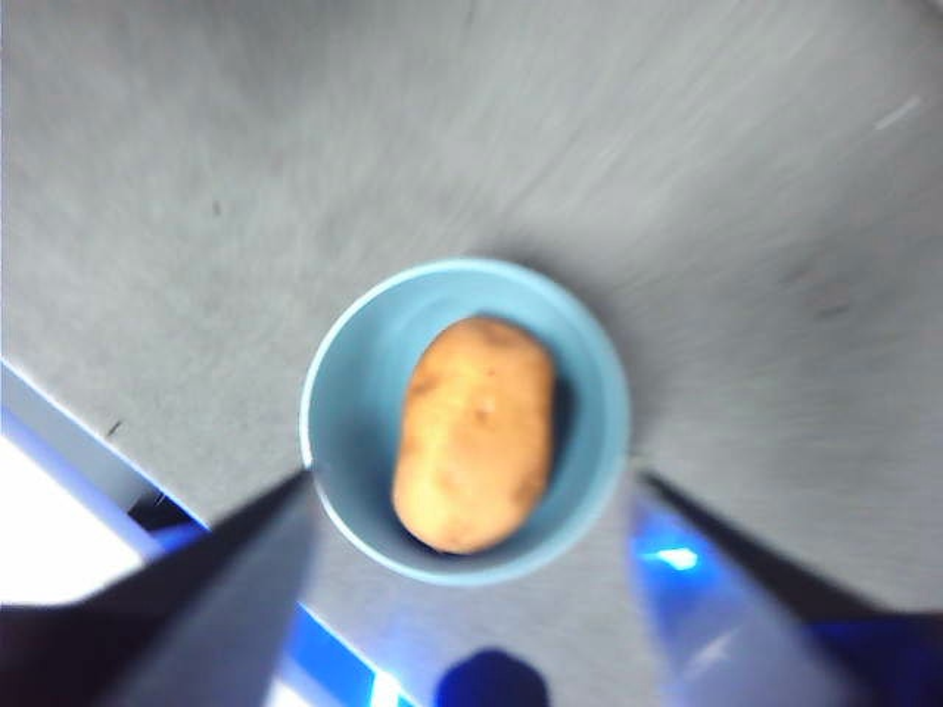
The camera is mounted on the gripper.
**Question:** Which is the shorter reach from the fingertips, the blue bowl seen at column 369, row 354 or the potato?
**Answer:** the potato

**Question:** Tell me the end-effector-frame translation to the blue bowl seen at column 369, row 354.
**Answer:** 4.6 cm to the left, 2.6 cm down and 13.6 cm forward

